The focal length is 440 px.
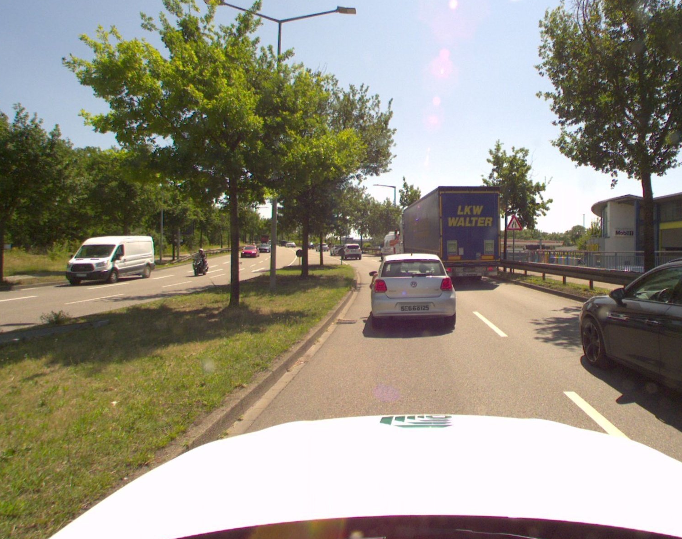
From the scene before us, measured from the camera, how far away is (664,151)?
9.74m

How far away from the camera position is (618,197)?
1192 inches

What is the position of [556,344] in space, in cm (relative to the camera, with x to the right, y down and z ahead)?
(341, 117, 656)

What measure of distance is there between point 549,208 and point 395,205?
106 ft

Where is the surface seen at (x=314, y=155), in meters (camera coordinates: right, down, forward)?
(-0.56, -2.79, 11.04)

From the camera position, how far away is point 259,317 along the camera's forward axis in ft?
31.8

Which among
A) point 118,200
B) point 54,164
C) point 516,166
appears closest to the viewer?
point 516,166

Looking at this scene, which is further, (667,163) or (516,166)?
(516,166)

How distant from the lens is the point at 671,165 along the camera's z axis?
9.02m

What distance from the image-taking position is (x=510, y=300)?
12.0 m

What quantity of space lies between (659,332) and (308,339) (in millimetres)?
5015

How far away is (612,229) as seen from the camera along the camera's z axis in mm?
31445

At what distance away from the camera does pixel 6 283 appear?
78.0 feet

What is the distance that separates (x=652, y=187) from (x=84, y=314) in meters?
14.6

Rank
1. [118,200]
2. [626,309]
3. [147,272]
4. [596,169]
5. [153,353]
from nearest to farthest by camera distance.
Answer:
[626,309] → [153,353] → [596,169] → [147,272] → [118,200]

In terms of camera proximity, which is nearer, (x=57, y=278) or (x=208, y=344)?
(x=208, y=344)

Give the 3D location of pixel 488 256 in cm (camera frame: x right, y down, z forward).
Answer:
(611, -51, 1733)

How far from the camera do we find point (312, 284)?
17.6 m

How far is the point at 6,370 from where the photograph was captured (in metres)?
6.15

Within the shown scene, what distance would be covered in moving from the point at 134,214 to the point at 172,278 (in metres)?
8.46

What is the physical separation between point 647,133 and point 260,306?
34.1 ft

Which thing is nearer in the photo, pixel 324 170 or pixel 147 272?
pixel 324 170

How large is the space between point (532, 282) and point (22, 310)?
53.0 ft
